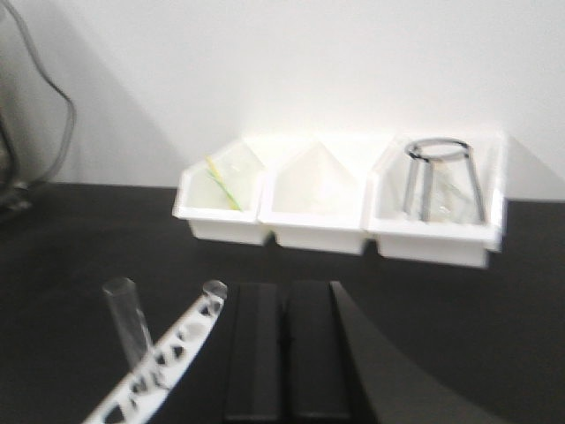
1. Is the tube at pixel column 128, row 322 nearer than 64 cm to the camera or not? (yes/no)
Yes
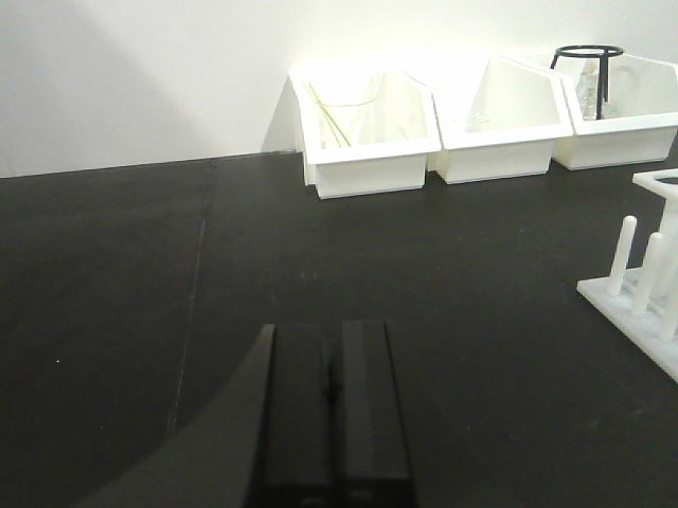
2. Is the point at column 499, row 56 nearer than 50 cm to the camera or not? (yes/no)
No
